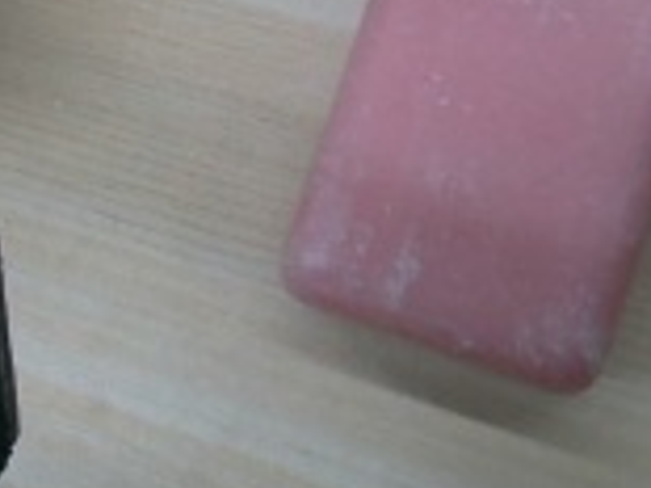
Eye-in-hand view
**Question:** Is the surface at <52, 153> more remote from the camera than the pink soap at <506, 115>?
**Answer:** Yes

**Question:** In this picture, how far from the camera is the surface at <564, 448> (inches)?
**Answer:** 6.3

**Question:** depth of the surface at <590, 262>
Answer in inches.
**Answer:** 5.2

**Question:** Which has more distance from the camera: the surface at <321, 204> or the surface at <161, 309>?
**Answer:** surface at <161, 309>

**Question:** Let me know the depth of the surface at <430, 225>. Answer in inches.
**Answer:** 5.4

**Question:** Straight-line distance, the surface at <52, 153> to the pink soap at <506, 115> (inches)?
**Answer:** 3.8

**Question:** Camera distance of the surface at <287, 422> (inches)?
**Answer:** 6.7

